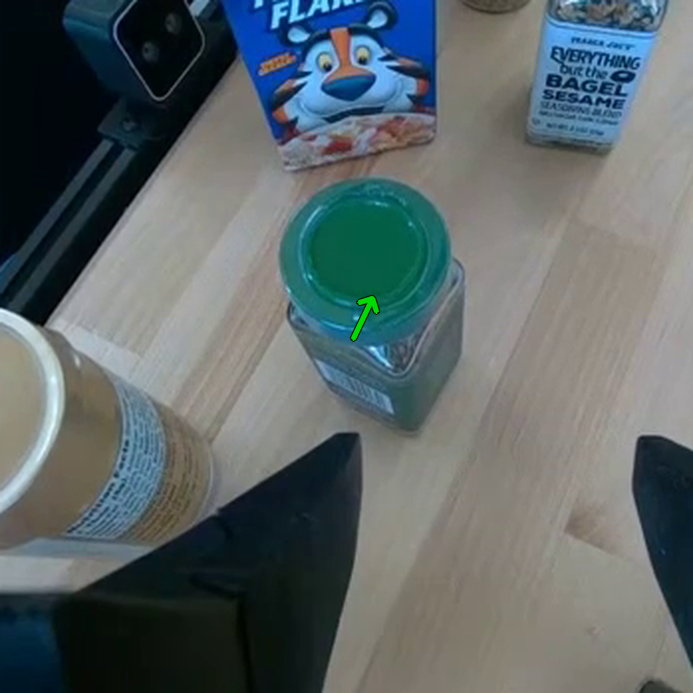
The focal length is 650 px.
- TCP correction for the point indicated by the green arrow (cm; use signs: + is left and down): (3, -1)
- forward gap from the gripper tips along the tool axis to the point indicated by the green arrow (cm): 6
